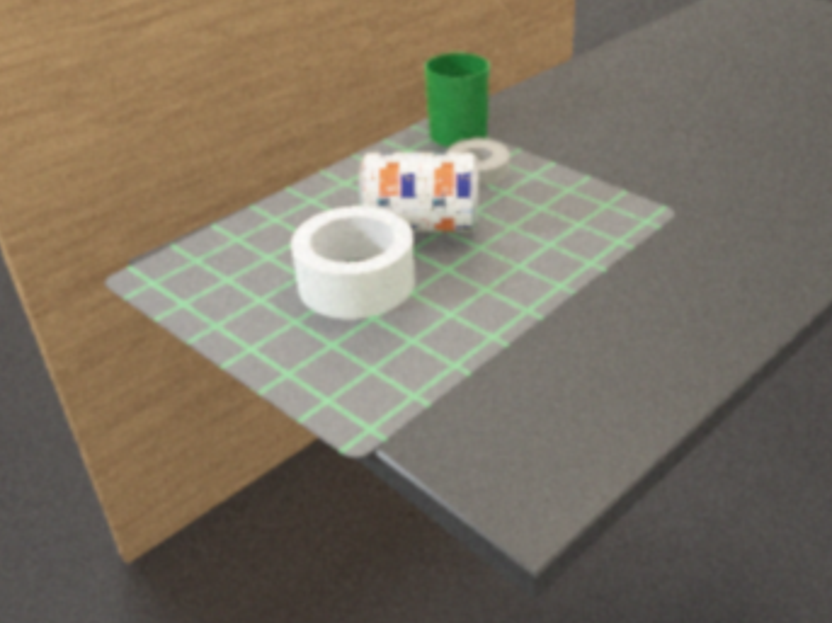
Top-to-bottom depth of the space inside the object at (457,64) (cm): 8.2 centimetres
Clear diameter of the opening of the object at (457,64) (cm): 6.7 centimetres
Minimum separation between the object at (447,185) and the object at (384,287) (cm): 0.9 centimetres
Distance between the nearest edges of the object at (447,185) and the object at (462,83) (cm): 12.3 centimetres
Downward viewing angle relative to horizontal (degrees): 38 degrees
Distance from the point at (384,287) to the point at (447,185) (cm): 12.7 centimetres
